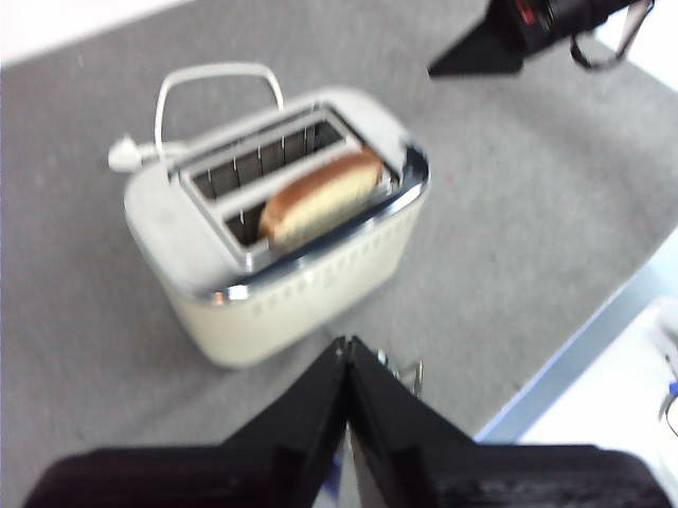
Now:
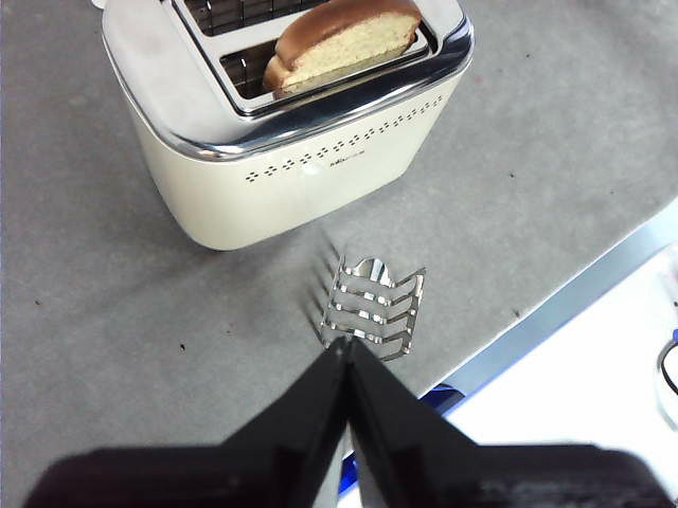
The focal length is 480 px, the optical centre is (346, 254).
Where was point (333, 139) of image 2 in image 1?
[324, 265]
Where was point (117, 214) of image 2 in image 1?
[144, 344]
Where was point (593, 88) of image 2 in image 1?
[556, 168]
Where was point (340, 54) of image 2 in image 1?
[319, 204]
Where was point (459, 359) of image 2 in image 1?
hidden
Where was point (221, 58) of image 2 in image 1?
[223, 217]
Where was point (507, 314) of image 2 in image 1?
[509, 389]
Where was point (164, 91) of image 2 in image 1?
[180, 252]
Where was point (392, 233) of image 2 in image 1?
[391, 327]
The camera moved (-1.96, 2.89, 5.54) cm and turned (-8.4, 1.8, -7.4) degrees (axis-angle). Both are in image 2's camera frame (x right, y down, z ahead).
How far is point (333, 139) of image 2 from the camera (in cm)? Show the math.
In image 1: (324, 265)
Lens distortion: small
Without the rotation = (324, 265) rotated by (8.4, -1.8, 7.4) degrees = (312, 191)
Disparity in y = 191 − 139 = 52 px
Pixels from centre = 191 − 254 = -63 px
Depth = (focal length × move down − pixels from centre × move ahead) ÷ disparity = (480 × 2.89 − (-63) × 5.54) ÷ 52 = (1387.2 − (-349.02)) ÷ 52 = 1736.22 ÷ 52 = 33.4 cm
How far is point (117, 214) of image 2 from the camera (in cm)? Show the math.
In image 1: (144, 344)
Lens distortion: small
Without the rotation = (144, 344) rotated by (8.4, -1.8, 7.4) degrees = (123, 246)
Disparity in y = 246 − 214 = 32 px
Pixels from centre = 246 − 254 = -8 px
Depth = (focal length × move down − pixels from centre × move ahead) ÷ disparity = (480 × 2.89 − (-8) × 5.54) ÷ 32 = (1387.2 − (-44.32)) ÷ 32 = 1431.52 ÷ 32 = 44.7 cm
